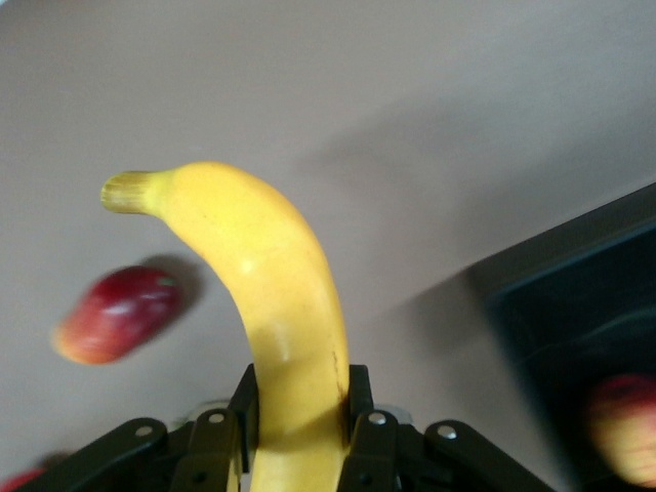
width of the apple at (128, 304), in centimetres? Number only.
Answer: 6.2
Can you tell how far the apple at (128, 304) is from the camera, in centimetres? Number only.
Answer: 31.2
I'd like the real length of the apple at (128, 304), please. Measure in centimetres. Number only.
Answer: 10.6
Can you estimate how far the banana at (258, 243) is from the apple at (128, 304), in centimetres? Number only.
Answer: 23.3
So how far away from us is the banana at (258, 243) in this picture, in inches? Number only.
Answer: 5.1
